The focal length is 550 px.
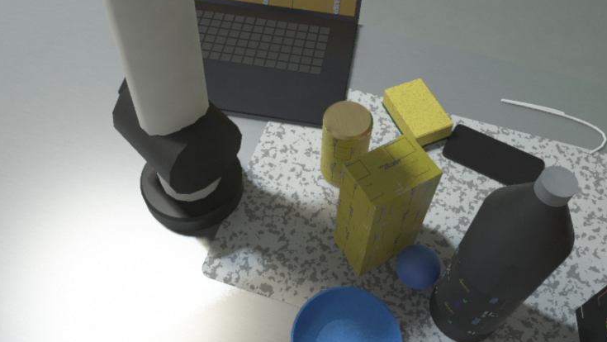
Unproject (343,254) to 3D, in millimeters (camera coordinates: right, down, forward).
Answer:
(54, 113, 746)

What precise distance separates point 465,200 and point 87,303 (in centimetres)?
52.8

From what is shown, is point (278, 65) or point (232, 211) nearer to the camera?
point (232, 211)

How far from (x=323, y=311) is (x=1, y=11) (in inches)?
31.23

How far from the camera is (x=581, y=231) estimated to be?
76.7 cm

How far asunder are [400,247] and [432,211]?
0.293ft

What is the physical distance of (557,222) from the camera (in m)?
0.463

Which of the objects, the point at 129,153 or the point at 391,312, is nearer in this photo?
the point at 391,312

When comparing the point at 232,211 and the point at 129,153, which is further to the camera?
the point at 129,153

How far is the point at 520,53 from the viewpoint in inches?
75.76

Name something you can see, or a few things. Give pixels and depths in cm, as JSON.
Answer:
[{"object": "ball", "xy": [418, 266], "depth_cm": 67.9}, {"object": "bottle", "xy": [505, 255], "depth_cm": 49.0}, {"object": "box", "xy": [384, 201], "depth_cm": 57.7}, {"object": "can", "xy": [343, 137], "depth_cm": 70.2}]

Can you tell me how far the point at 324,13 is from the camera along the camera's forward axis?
97.6cm

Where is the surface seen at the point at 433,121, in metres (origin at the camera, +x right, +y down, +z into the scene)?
(0.194, -0.075, 0.824)

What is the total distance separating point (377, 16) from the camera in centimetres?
201.9

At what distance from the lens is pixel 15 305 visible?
70.6 cm

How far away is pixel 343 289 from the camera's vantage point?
682 millimetres

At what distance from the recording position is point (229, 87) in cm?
88.9

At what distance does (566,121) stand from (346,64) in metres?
0.365
